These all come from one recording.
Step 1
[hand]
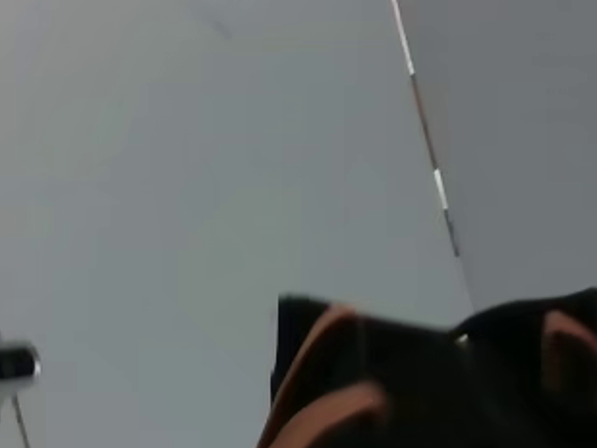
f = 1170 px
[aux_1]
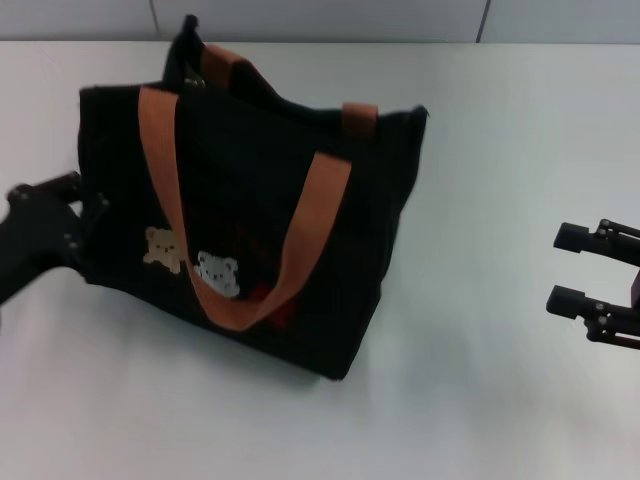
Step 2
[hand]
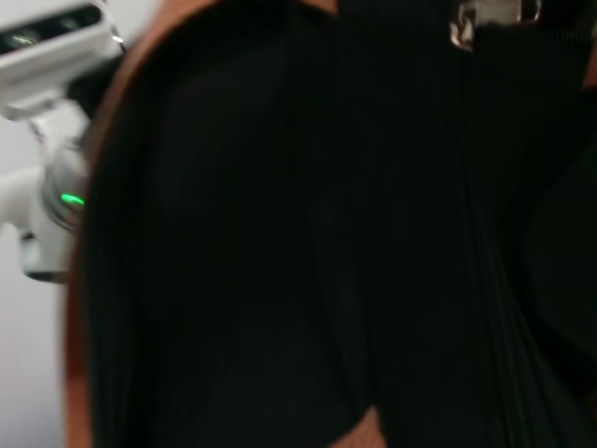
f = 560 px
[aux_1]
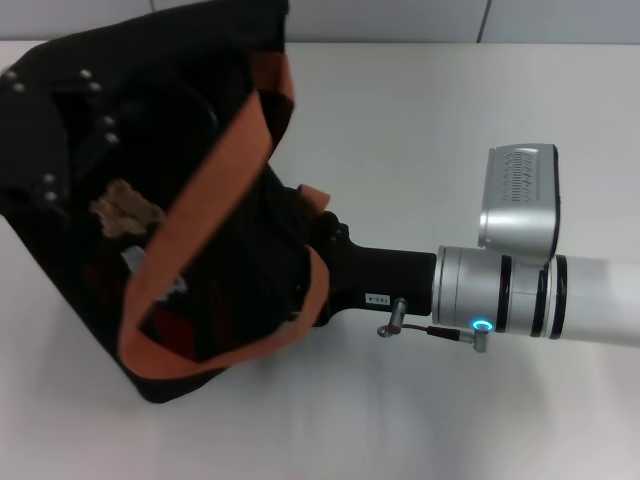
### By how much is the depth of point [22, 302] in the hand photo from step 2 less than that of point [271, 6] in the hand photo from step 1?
33.9 cm

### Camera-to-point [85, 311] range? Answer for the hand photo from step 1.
~90.9 cm

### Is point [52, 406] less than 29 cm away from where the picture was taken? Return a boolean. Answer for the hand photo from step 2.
false

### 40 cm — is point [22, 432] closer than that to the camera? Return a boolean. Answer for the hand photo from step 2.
false

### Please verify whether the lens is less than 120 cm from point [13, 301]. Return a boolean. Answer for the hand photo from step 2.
true

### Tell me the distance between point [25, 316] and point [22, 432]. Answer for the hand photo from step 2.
~13.4 cm

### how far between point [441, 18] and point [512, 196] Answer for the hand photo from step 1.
~15.9 cm

